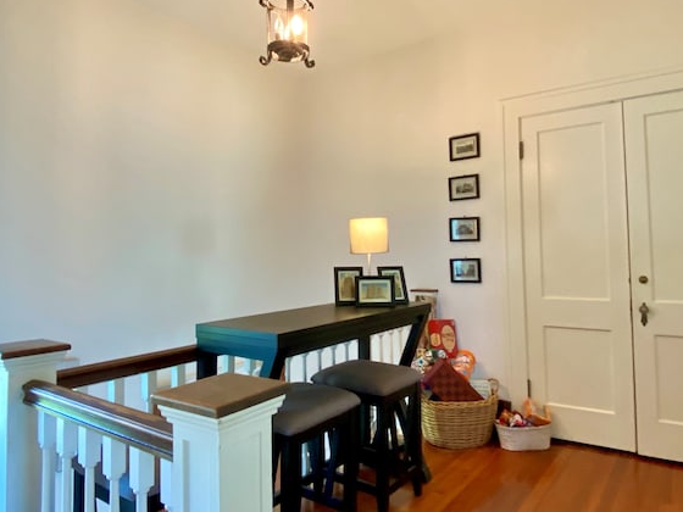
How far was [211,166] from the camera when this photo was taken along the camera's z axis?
3539 millimetres

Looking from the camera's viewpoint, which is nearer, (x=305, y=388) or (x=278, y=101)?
(x=305, y=388)

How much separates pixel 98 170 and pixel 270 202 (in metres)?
1.50

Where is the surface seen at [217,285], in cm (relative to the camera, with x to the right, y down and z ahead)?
(-94, 23, 353)

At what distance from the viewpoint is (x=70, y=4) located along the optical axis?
2688mm

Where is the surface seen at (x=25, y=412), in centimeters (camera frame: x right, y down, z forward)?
(-100, 49, 147)

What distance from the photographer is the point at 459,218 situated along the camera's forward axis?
11.2 feet

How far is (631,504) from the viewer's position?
88.7 inches

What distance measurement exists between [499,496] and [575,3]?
3.02 m

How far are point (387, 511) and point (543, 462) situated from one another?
3.83ft

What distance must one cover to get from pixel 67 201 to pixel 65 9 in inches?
43.2

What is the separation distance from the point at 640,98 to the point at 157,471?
3233 millimetres

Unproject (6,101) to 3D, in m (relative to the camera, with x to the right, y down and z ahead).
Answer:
(-1.75, -0.81, 2.45)

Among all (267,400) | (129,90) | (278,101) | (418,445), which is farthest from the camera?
(278,101)

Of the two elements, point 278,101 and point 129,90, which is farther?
point 278,101

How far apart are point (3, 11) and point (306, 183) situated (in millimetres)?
2435

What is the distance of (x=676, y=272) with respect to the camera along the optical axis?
271 cm

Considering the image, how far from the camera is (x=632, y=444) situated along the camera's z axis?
2.81 m

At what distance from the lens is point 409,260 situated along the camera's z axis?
144 inches

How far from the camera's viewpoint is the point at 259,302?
3885 millimetres

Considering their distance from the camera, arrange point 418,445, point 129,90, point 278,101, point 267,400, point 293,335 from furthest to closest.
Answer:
point 278,101
point 129,90
point 418,445
point 293,335
point 267,400

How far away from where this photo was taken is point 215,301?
138 inches

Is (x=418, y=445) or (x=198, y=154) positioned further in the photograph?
(x=198, y=154)
